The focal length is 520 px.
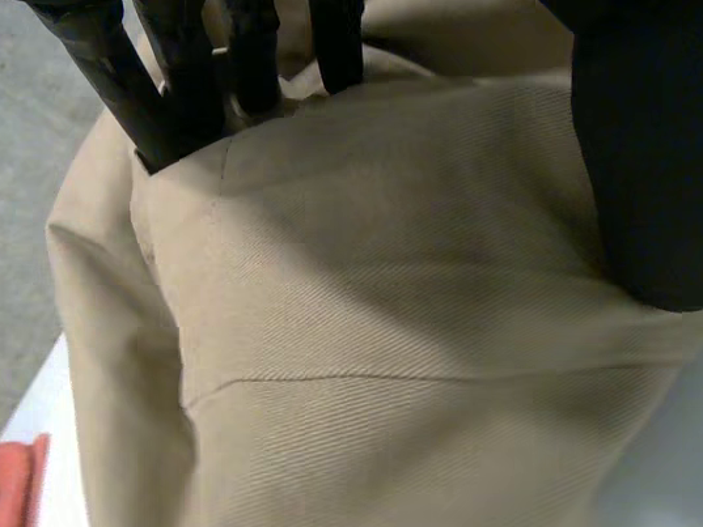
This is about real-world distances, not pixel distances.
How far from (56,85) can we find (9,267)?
22.8 centimetres

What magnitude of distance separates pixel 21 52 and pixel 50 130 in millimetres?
89

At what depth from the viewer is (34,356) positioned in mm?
645

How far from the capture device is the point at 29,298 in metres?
0.633

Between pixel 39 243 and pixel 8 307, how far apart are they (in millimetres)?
86

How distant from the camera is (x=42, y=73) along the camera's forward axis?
60.9 centimetres

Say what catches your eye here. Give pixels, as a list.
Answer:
- tan cloth (388,341)

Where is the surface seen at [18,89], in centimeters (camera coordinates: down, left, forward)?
(-20.4, 39.0, 59.7)

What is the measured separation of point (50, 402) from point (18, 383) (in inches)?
5.79

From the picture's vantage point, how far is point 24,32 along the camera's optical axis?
0.592 meters

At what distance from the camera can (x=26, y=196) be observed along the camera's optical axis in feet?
2.020

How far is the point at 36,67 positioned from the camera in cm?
60.3

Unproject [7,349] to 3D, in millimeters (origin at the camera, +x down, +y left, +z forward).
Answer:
(107, 426, 626)

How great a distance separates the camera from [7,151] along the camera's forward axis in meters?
0.598

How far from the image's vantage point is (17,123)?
1.971 feet
